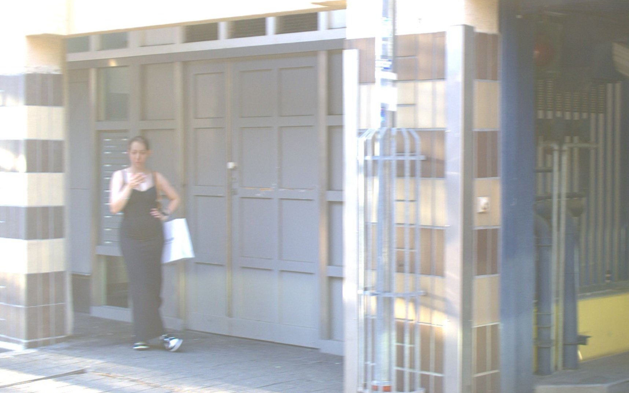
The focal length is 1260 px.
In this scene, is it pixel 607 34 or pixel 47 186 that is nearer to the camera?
pixel 607 34

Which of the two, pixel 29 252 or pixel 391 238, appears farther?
pixel 29 252

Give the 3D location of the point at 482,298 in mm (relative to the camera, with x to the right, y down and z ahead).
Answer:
(861, 516, 6427)

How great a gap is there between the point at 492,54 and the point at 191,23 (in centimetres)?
242

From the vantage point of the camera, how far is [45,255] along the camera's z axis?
30.4 ft

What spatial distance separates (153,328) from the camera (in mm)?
9072

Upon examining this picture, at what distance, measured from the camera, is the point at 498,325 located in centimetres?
656

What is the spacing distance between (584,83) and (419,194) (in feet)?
5.24

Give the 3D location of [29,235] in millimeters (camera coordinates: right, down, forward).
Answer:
(-2094, 281, 9262)

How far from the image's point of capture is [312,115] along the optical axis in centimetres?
919

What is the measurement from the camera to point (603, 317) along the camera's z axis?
784 cm

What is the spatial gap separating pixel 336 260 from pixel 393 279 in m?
2.49

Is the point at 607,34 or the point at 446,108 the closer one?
the point at 446,108

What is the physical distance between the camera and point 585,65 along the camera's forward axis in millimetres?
7592

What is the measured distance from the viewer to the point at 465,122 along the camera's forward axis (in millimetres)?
6341

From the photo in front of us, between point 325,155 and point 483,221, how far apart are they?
283 cm

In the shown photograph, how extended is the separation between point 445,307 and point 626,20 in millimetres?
2161

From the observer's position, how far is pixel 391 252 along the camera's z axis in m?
6.52

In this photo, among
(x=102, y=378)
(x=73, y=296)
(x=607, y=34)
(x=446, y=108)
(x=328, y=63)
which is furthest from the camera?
(x=73, y=296)

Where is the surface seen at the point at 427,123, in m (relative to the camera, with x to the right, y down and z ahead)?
(0.59, -0.38, 6.54)

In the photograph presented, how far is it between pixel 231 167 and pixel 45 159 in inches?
56.4

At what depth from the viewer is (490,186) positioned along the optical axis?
21.3 ft

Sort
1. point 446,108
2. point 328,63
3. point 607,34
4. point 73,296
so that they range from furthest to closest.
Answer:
point 73,296 > point 328,63 > point 607,34 > point 446,108
